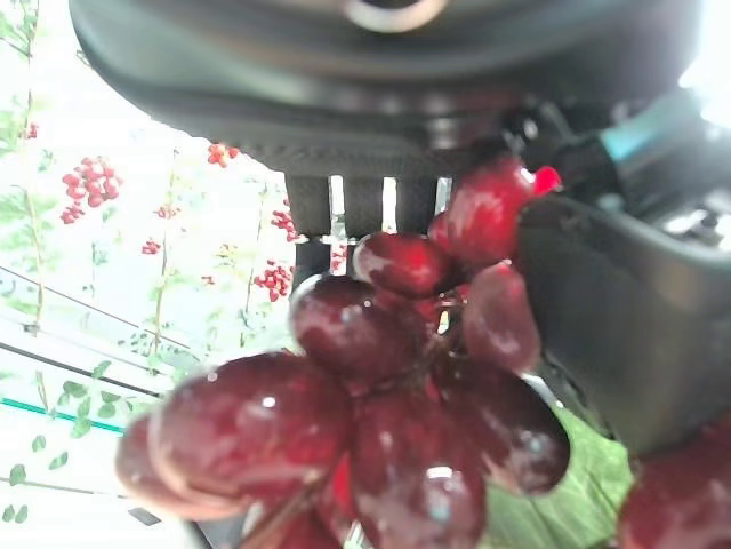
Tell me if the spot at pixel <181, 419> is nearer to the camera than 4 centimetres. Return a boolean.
false
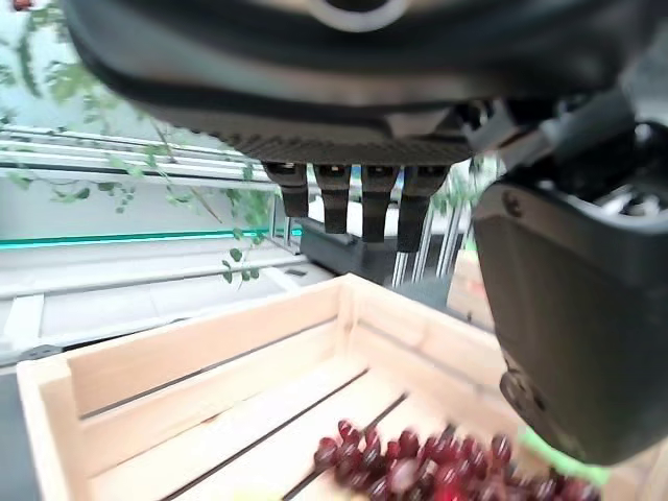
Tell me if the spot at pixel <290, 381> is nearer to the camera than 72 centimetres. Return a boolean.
true
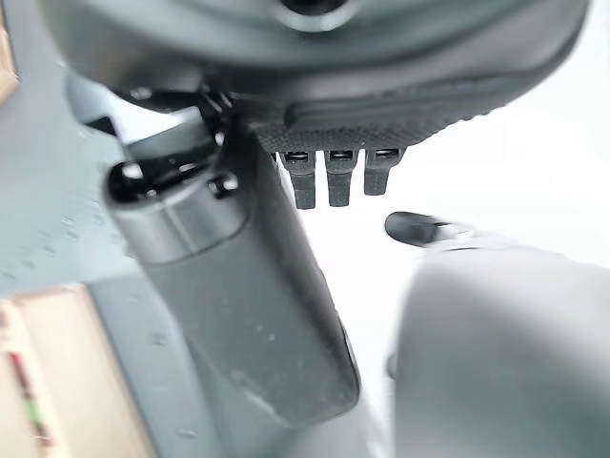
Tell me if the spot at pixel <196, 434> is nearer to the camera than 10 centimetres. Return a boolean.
false
